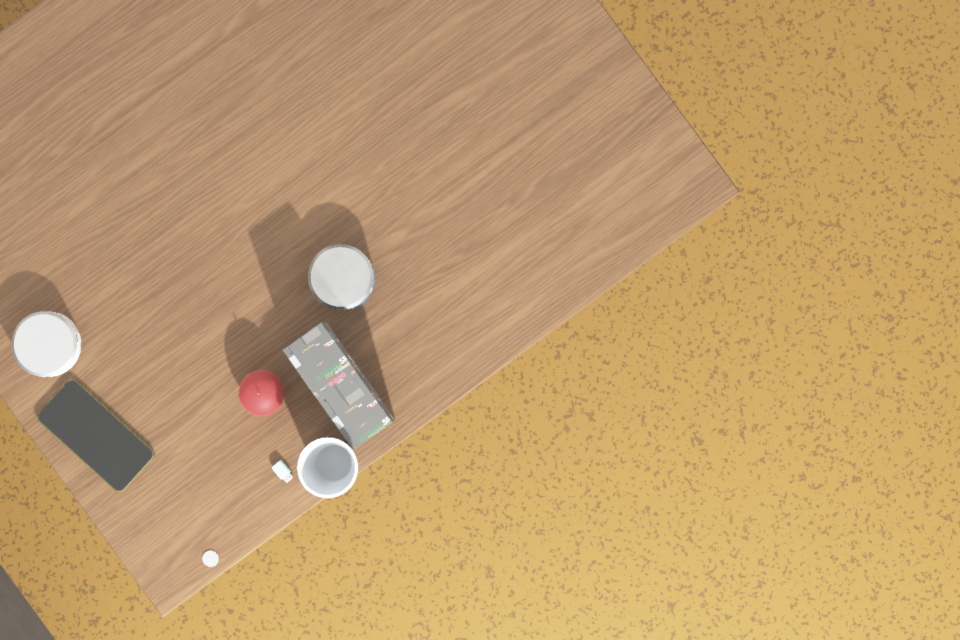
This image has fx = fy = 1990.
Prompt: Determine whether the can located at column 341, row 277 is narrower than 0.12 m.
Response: Yes

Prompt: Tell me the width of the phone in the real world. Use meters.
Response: 0.07

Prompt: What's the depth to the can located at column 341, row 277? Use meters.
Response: 2.58

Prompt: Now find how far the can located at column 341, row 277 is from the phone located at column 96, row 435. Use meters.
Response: 0.38

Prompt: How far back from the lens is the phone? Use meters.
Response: 2.61

